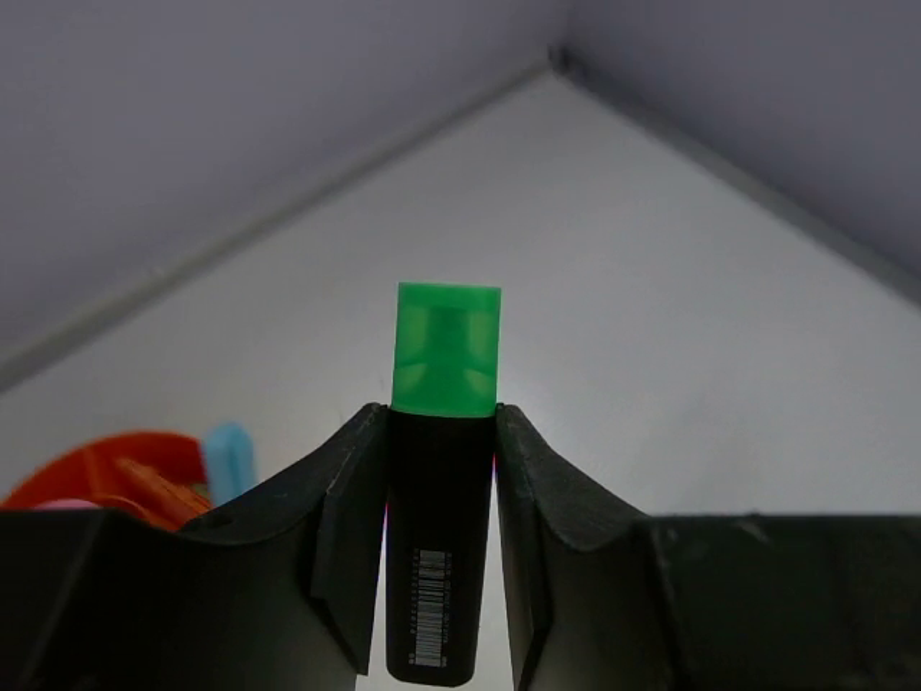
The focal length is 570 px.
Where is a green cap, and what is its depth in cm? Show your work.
Location: (448, 346)
Edge pixels: (443, 417), (449, 286)
Span in the image = √((449 - 443)² + (417 - 286)²) = 131 px
True span ≈ 3.1 cm
Depth = focal length · true span / span in the image = 570 · 3.1 / 131 = 13.5 cm
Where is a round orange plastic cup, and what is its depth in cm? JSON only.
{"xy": [101, 475], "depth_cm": 30.8}
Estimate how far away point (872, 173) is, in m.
0.526
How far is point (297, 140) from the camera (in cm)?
51.8
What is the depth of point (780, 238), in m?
0.527
